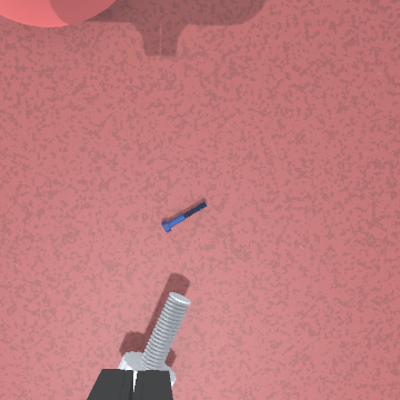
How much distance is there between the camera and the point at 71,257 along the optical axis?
0.419 m

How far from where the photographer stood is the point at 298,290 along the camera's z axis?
435 millimetres

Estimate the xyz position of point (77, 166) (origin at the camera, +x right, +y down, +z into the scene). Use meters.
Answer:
(-0.105, -0.028, 0.414)

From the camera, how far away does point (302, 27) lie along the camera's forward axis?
41.9 centimetres

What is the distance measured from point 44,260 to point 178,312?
0.126 meters

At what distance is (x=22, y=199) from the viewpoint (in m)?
0.412

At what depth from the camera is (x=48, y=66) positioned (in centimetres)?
40.6

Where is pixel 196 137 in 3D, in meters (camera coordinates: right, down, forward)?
(-0.004, -0.054, 0.419)

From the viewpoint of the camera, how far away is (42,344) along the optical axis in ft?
1.386

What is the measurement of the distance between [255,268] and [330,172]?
0.349 ft

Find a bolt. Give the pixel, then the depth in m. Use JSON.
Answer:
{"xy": [181, 217], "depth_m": 0.416}

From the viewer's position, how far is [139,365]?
40.0 cm

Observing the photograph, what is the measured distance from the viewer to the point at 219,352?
434 millimetres

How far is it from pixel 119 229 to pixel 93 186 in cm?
4.3

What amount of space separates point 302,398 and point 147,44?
0.341 metres
